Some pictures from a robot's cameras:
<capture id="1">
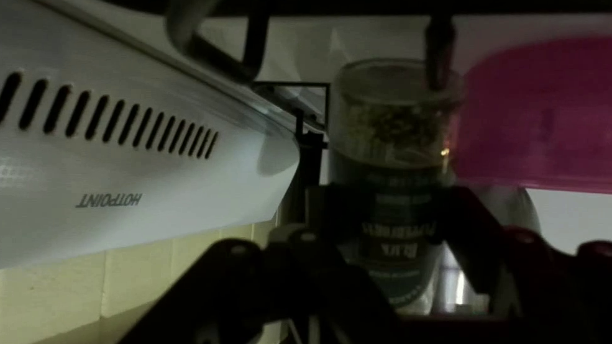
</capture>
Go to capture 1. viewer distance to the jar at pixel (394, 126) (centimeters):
14
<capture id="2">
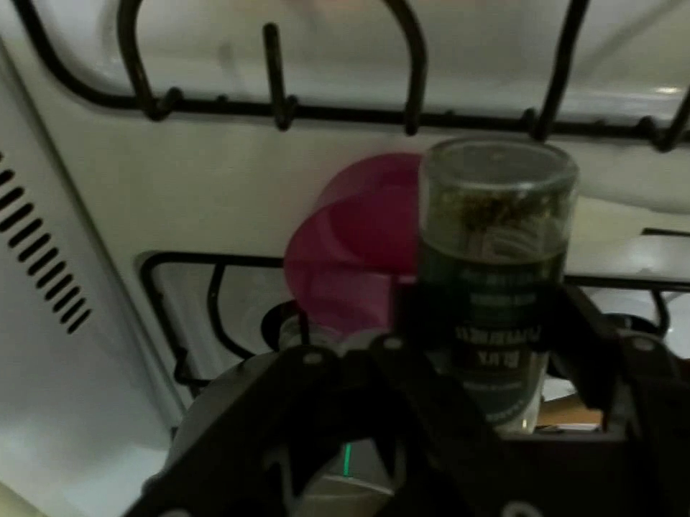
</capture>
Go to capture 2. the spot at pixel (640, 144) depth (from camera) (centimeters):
27
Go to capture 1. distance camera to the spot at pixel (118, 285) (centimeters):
33
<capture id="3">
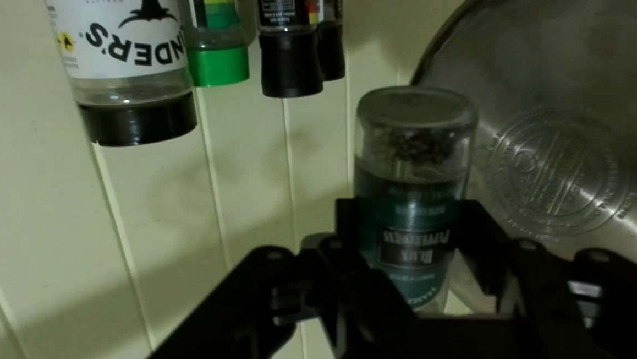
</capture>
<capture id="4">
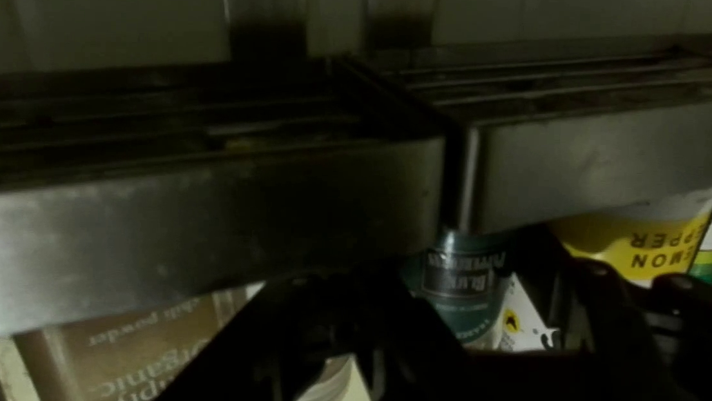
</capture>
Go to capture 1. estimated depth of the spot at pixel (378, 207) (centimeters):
15
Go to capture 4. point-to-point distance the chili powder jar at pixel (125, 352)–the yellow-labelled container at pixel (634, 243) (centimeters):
15
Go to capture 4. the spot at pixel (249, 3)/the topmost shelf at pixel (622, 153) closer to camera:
topmost shelf at pixel (622, 153)
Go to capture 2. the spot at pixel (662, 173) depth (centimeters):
29
